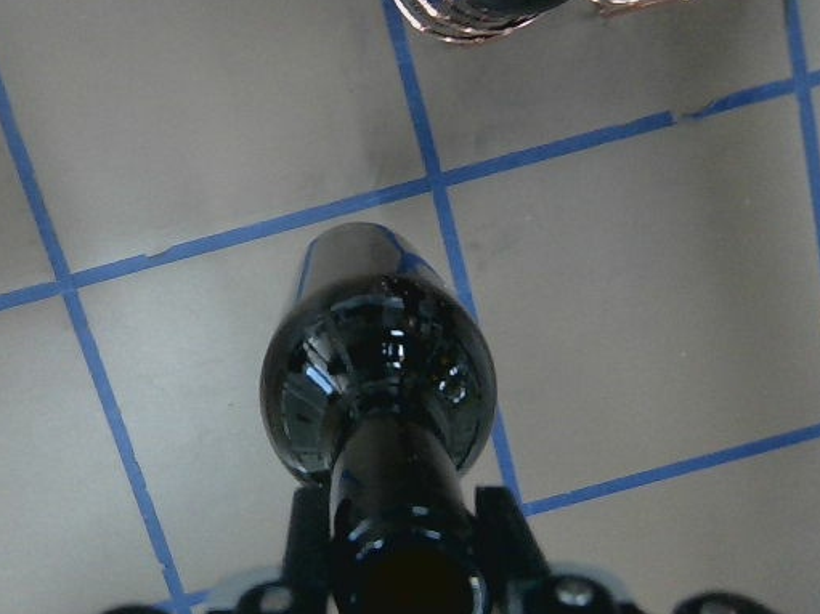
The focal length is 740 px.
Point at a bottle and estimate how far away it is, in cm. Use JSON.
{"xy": [377, 372], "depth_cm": 19.9}
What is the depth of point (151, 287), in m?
0.473
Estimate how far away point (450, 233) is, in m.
0.473
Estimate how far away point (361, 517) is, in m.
0.134
